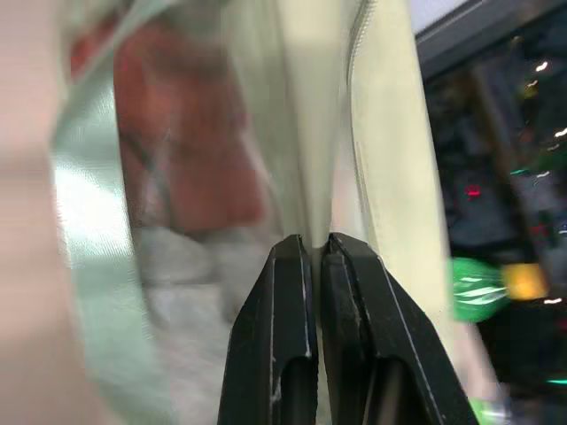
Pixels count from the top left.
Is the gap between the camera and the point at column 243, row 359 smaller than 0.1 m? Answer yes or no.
yes
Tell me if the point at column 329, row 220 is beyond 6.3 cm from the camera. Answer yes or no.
yes
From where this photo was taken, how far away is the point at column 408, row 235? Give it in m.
approx. 0.128 m
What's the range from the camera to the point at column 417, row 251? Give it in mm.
approx. 129 mm
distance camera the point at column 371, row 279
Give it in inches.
approx. 2.8 in
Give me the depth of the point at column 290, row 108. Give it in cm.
approx. 8.2 cm
